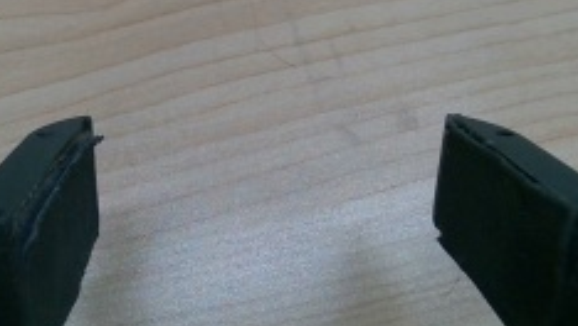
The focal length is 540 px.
For this image, is the camera closer to the spot at (359,38) or not, when compared with the spot at (351,300)? (Y/N)
N.
distance from the spot at (75,11) to the spot at (428,112)?
9.6 cm.
Tell me the distance between the camera and the spot at (428,112).
13.9 cm.
